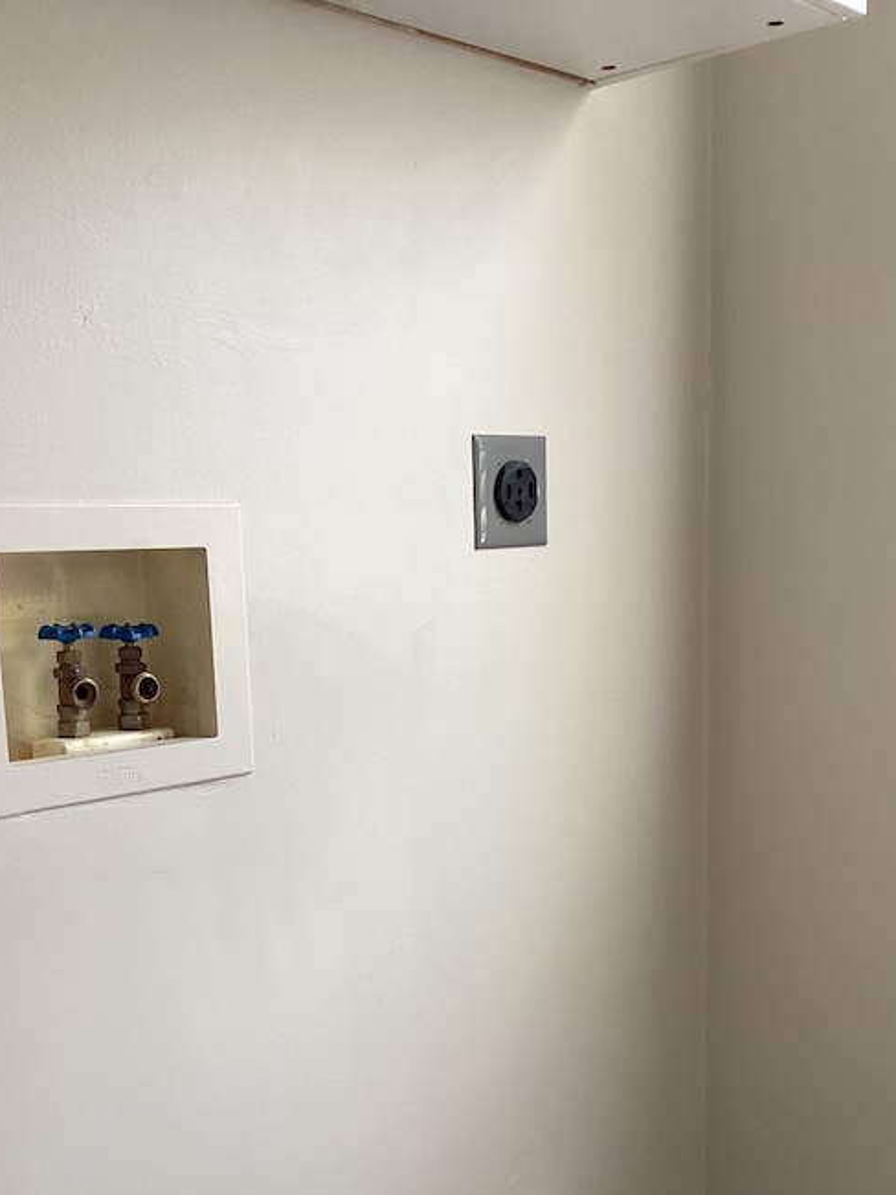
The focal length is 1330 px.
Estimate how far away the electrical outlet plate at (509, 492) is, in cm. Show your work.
Edge pixels: (508, 435), (510, 548)
Real size ≈ 12.2 cm
Size in pixels = √((510 - 508)² + (548 - 435)²) = 113 px
Depth = focal length · real size / size in pixels = 1330 · 12.2 / 113 = 143.6 cm
